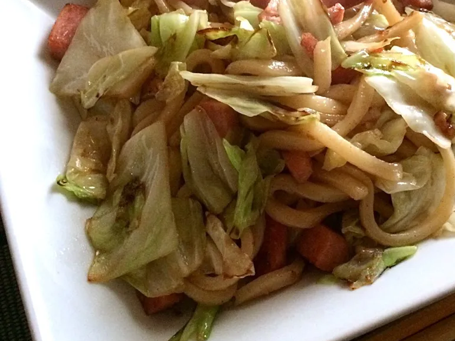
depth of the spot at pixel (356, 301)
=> 27.1 cm
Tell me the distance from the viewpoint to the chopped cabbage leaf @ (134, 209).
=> 29.4 cm
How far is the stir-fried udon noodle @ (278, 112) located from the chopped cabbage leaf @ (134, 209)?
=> 5.8 cm
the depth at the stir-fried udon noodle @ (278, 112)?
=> 29.4 cm
